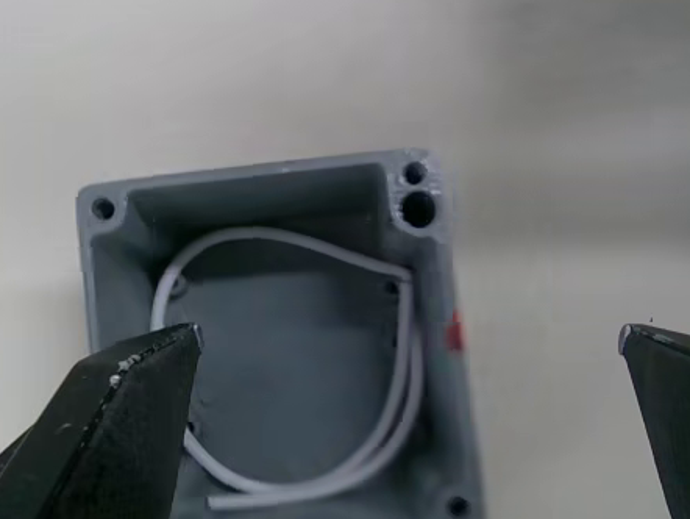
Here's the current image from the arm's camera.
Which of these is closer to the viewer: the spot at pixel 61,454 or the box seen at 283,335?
The spot at pixel 61,454
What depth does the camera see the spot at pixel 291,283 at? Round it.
0.15 metres
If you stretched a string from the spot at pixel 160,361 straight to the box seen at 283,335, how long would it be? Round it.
0.07 metres
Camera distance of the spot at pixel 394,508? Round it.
0.13 metres
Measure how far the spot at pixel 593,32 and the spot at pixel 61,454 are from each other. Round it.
0.17 metres
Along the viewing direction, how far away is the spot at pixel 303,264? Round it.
0.15 metres
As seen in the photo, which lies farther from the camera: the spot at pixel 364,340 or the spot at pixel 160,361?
The spot at pixel 364,340
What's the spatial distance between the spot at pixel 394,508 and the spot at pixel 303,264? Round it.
0.06 metres
